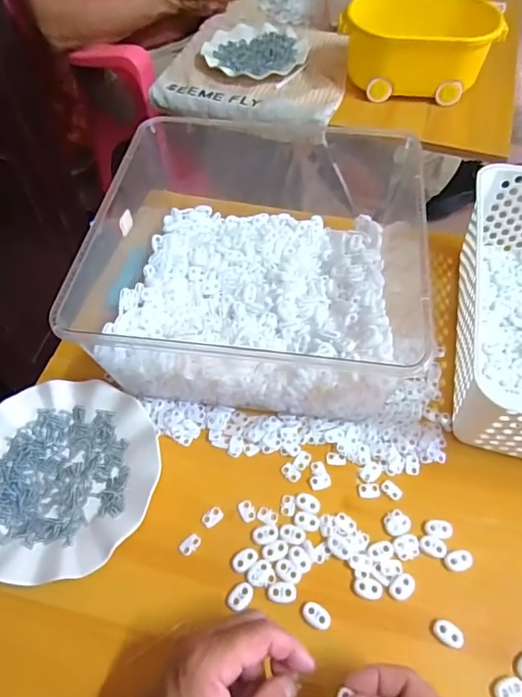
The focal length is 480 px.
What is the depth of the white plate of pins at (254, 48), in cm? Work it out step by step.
Endpoints: (200, 52), (308, 50)
Actual size ≈ 19.8 cm
Size in the image = √((308 - 200)² + (52 - 50)²) = 108 px
Depth = focal length × actual size / size in the image = 480 × 19.8 / 108 = 88.0 cm
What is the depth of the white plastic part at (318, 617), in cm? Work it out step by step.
Endpoints: (302, 616), (330, 616)
Actual size ≈ 2.3 cm
Size in the image = 330 - 302 = 28 px
Depth = focal length × actual size / size in the image = 480 × 2.3 / 28 = 39.4 cm
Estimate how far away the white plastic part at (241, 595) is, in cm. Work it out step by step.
Endpoints: (250, 585), (230, 609)
Actual size ≈ 2.6 cm
Size in the image = √((250 - 230)² + (609 - 585)²) = 31 px
Depth = focal length × actual size / size in the image = 480 × 2.6 / 31 = 40.3 cm
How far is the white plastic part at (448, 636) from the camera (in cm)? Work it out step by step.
Endpoints: (433, 623), (463, 645)
Actual size ≈ 3.0 cm
Size in the image = √((463 - 433)² + (645 - 623)²) = 37 px
Depth = focal length × actual size / size in the image = 480 × 3.0 / 37 = 38.9 cm
